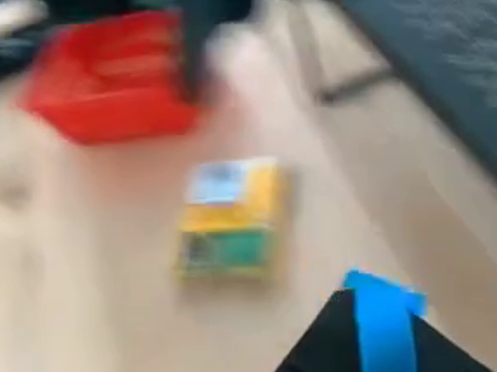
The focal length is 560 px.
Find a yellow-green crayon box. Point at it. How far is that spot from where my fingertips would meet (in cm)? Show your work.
Where the fingertips would meet: pixel (369, 319), depth ≈ 10.9 cm
Yellow-green crayon box: pixel (234, 213), depth ≈ 39.5 cm
Ahead = object depth - fingertip depth = 39.5 - 10.9 = 28.6 cm
Right of the fingertips ≈ -6.7 cm
Down from the fingertips ≈ -2.5 cm
Total distance = sqrt(ahead^2 + right^2 + down^2) = sqrt(28.6^2 + (-6.7)^2 + (-2.5)^2) = 29.5 cm
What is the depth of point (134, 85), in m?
0.540
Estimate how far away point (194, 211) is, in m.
0.405
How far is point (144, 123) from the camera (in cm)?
47.0
